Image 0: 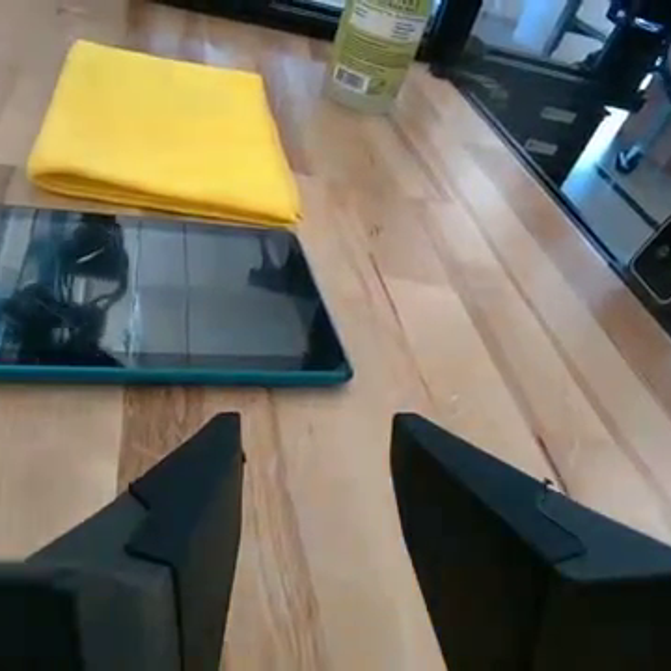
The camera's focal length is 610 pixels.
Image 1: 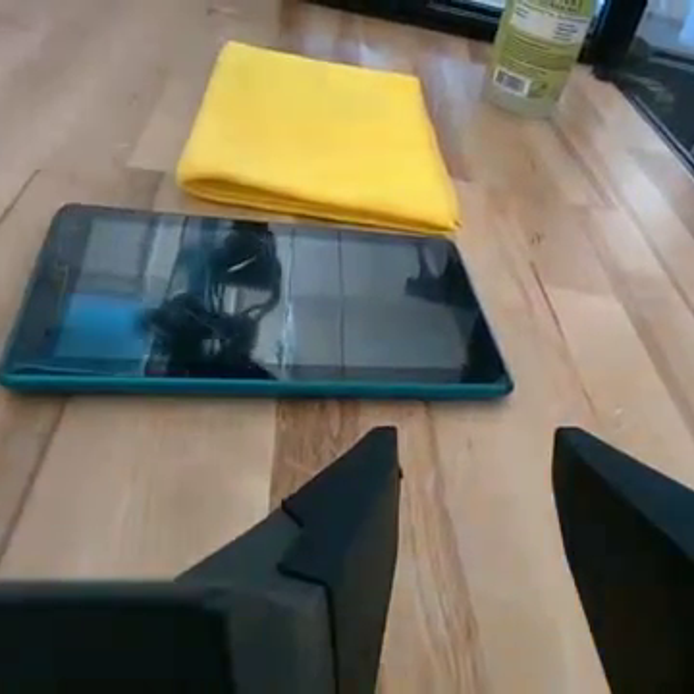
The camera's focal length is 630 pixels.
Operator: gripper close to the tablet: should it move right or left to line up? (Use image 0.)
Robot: left
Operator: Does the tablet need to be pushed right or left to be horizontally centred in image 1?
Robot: right
